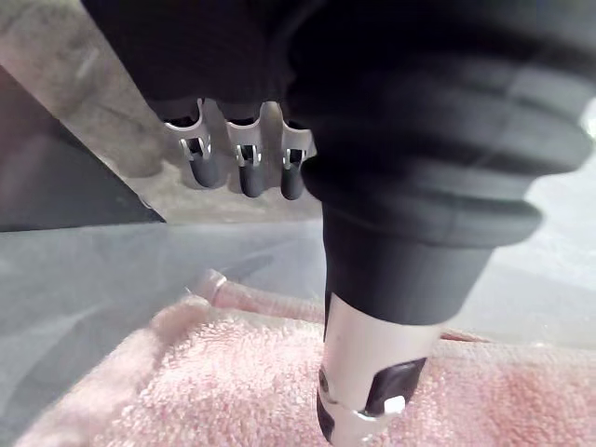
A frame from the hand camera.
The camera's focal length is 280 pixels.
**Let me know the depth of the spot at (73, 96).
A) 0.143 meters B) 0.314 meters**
A) 0.143 meters

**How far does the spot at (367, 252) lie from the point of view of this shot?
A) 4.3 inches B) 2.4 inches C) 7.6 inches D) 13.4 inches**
B) 2.4 inches

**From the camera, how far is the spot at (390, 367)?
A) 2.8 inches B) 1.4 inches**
A) 2.8 inches

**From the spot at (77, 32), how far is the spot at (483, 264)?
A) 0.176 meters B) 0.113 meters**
A) 0.176 meters

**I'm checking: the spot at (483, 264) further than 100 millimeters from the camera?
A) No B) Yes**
A) No

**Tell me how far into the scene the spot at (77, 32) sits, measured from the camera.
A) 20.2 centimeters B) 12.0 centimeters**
B) 12.0 centimeters

